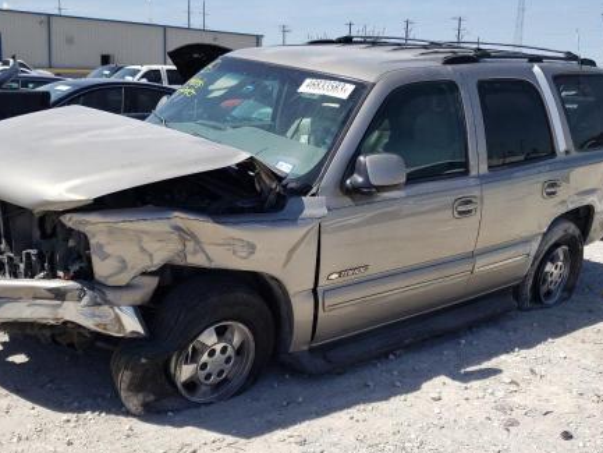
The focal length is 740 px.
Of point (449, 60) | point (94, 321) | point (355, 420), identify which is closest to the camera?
point (94, 321)

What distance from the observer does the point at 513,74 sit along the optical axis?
17.5 feet

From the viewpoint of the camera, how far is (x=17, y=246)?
378 cm

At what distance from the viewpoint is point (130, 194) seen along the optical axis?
3.57 meters

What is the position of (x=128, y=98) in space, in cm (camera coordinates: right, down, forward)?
(-243, -180, 1037)

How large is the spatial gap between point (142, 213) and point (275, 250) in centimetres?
76

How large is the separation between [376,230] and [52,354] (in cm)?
211

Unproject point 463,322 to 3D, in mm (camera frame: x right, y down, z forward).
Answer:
(1118, 666, 5154)

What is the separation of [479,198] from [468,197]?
12 cm

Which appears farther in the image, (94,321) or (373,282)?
(373,282)

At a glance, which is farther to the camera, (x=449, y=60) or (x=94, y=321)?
(x=449, y=60)

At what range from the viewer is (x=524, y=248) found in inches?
217

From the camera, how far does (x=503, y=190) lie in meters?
5.06

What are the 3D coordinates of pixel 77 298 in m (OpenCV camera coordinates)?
(-1.04, 0.34, 3.39)

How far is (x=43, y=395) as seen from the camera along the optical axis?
4.00 m

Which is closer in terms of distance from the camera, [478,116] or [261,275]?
[261,275]

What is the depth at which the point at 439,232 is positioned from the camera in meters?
4.66

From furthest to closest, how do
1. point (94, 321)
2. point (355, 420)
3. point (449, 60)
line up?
point (449, 60), point (355, 420), point (94, 321)

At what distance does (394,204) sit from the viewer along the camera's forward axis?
4.32 metres

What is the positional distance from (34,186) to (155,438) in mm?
1361

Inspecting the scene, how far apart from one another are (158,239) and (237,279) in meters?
0.62

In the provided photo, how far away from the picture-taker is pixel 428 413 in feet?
13.7

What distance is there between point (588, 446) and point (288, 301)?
1.77 metres
